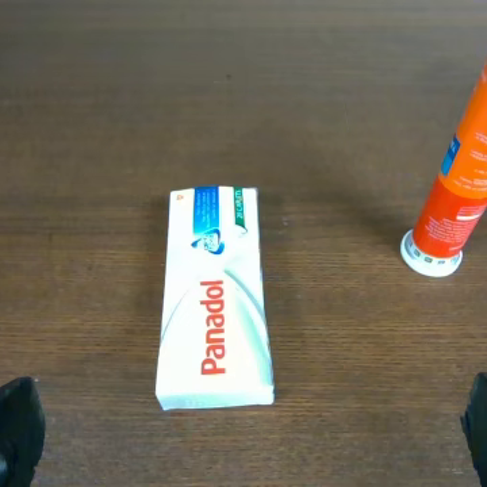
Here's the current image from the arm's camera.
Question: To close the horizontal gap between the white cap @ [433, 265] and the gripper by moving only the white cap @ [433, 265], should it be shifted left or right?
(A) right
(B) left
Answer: B

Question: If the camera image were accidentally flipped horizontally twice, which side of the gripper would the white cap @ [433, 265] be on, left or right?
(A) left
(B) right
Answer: B

